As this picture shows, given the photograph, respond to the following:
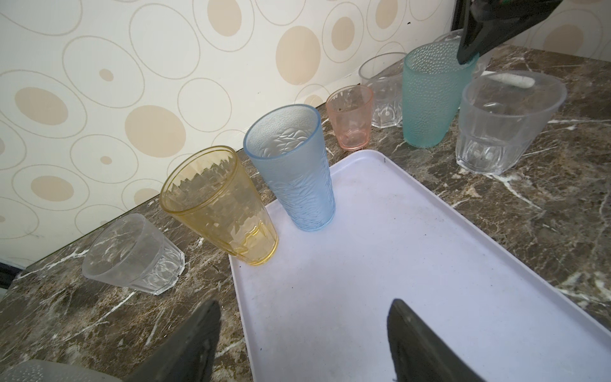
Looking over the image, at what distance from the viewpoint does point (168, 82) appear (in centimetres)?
40.4

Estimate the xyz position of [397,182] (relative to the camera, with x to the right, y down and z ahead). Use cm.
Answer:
(13.5, -1.1, 30.6)

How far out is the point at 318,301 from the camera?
0.789ft

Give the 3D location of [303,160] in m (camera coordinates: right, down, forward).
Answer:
(0.001, -0.026, 0.201)

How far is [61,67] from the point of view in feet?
1.111

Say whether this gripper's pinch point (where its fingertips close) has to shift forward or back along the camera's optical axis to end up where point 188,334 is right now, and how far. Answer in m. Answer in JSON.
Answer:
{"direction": "back", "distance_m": 0.021}

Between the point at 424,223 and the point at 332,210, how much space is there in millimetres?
112

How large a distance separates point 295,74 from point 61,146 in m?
0.470

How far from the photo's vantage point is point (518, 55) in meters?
0.406

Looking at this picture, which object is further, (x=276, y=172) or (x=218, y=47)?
(x=218, y=47)

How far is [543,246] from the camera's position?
0.700ft

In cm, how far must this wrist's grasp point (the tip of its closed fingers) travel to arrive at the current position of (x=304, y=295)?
16.7

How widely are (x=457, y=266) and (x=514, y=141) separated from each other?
0.478ft

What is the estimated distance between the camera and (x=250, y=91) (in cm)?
47.1

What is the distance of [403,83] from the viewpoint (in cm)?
31.4

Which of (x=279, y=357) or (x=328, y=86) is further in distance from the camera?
(x=328, y=86)

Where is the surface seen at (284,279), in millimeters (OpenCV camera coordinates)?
(-24, 104, 268)

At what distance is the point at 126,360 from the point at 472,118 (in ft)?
1.628

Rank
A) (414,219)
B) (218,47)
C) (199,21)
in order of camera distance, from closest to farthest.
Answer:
(414,219)
(199,21)
(218,47)

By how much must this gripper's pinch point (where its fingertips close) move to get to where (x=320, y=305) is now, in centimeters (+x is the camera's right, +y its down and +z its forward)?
(2.0, 6.8, 14.3)

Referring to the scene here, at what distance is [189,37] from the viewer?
379 mm

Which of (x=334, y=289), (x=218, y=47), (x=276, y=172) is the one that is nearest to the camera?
(x=276, y=172)

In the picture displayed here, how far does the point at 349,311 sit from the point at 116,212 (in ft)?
1.840

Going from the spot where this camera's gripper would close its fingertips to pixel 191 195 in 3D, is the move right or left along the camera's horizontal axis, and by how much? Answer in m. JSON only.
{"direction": "left", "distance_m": 0.120}

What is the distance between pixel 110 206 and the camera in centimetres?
48.8

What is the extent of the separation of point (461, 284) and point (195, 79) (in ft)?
1.681
